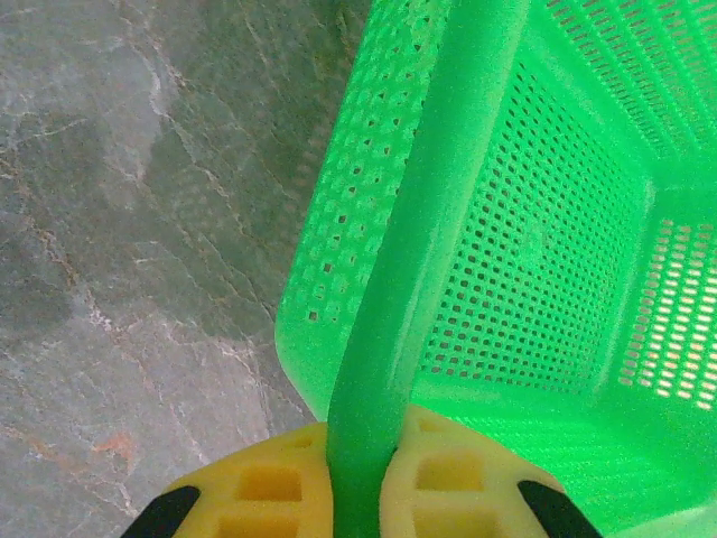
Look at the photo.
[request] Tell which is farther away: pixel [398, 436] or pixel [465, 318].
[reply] Pixel [465, 318], it's more distant.
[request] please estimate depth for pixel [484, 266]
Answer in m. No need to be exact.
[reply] Close to 0.21 m.
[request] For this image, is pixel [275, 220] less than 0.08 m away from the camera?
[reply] Nope.
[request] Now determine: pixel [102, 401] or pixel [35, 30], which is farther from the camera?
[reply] Pixel [102, 401], it's more distant.
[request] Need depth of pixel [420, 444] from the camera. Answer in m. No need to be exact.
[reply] The camera is 0.07 m from pixel [420, 444].
